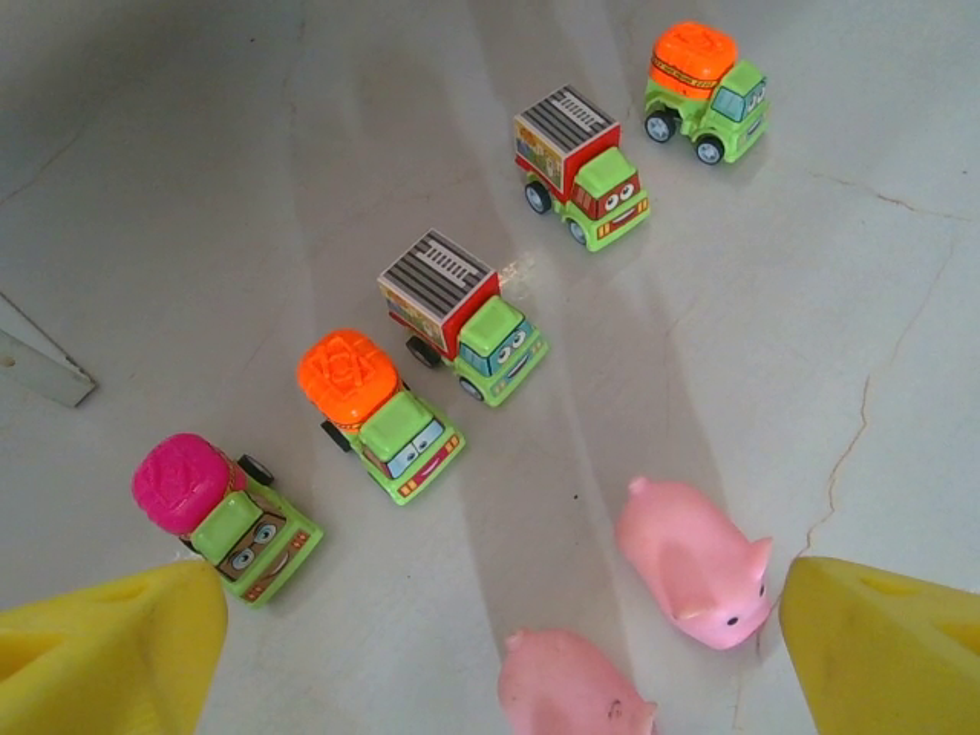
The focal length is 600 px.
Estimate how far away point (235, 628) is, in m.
0.18
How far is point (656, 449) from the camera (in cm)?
19.4
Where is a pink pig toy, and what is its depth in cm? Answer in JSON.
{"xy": [702, 570], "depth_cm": 15.3}
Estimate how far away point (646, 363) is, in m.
0.21
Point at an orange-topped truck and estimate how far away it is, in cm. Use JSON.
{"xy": [706, 92], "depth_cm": 22.5}
